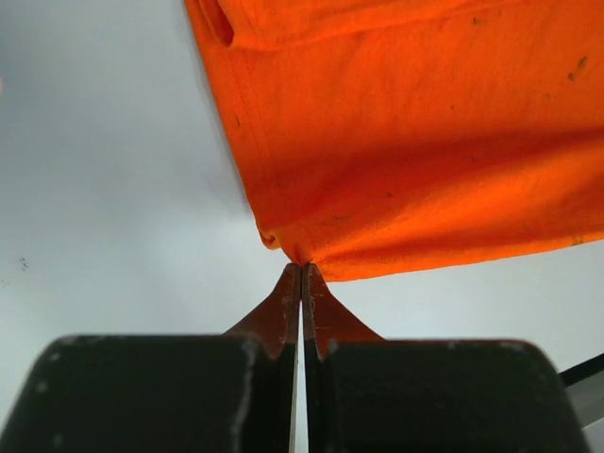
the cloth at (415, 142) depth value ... 22.5 cm
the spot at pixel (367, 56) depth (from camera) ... 19.2 cm
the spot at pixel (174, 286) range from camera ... 21.9 cm
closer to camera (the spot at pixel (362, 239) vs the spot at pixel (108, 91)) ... the spot at pixel (108, 91)
